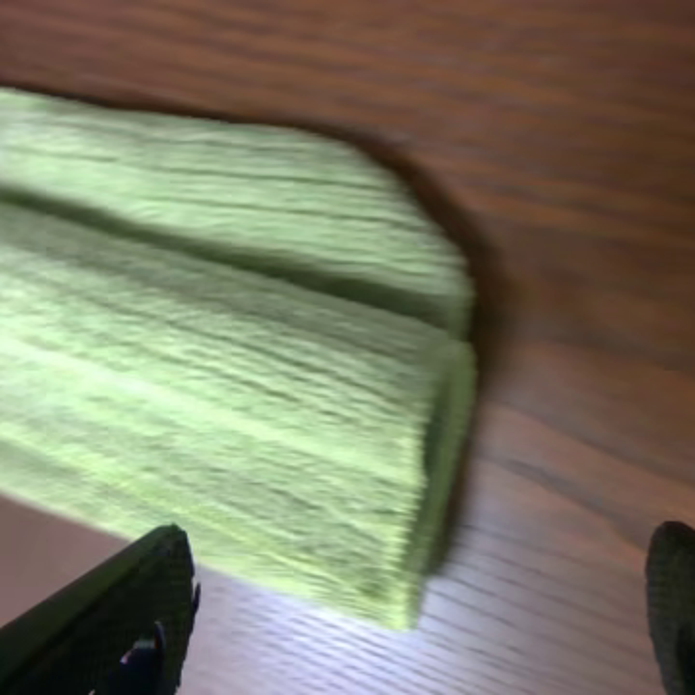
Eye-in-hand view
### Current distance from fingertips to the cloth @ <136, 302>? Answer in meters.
0.11 metres

